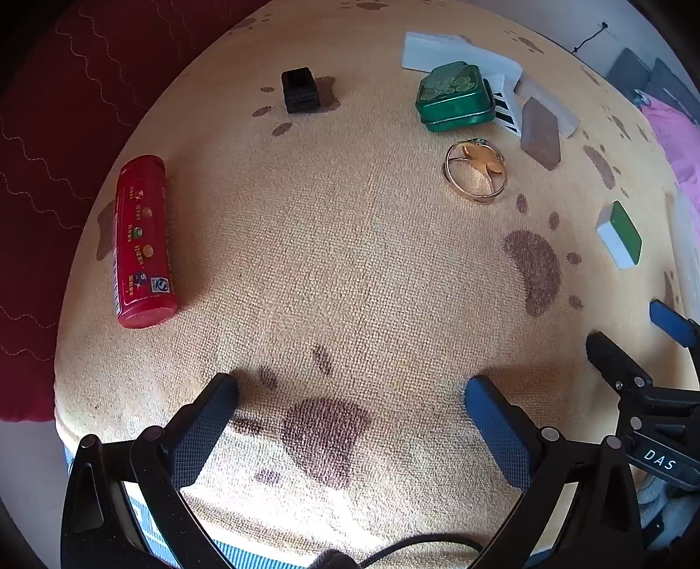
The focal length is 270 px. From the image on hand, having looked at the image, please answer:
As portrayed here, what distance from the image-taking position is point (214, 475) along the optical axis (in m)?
0.101

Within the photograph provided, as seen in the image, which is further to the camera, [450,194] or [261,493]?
[450,194]

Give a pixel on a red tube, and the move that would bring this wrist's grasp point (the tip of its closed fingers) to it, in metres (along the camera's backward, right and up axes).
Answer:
(141, 243), offset (0.035, -0.097, 0.060)

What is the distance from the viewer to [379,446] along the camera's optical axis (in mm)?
106

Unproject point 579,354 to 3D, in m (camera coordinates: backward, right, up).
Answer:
(-0.113, 0.133, -0.033)

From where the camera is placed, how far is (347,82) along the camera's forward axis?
0.469 ft

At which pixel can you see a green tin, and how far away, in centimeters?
[455,96], 10.1 centimeters

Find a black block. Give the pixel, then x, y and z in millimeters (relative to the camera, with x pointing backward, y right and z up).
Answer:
(301, 91), at (-116, -28, 114)

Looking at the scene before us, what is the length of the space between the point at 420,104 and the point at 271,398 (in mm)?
166

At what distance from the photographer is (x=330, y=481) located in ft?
0.337

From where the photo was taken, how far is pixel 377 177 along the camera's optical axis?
12.8 centimetres

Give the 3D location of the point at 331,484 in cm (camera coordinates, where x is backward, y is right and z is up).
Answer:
(-10.3, -0.9, -8.6)

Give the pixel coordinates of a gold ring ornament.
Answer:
(476, 171)

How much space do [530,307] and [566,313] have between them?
2.9 cm

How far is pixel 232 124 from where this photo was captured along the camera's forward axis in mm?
136

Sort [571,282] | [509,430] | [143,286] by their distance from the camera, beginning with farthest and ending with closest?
[571,282]
[143,286]
[509,430]

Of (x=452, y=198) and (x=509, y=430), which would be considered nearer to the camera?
(x=509, y=430)

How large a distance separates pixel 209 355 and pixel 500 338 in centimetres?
13.8

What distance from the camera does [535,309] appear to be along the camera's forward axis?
4.60 inches

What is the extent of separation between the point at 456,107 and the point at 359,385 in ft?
0.473

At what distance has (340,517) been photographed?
0.099 metres
